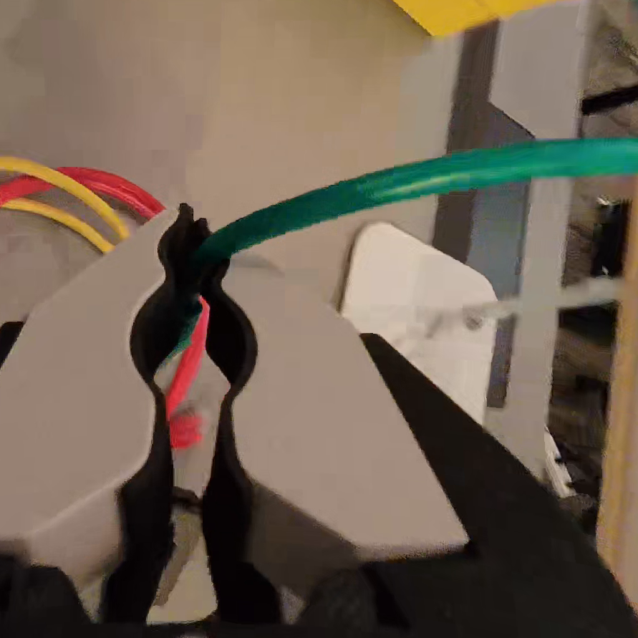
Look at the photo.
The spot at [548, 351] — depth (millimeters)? 582 mm
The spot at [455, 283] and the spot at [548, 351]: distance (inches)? 5.8 in
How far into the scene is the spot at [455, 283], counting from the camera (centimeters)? 48.5 cm
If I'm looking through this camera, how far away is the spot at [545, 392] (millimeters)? 576 mm
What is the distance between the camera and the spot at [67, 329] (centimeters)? 8.8 cm
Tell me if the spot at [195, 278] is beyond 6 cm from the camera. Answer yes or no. yes
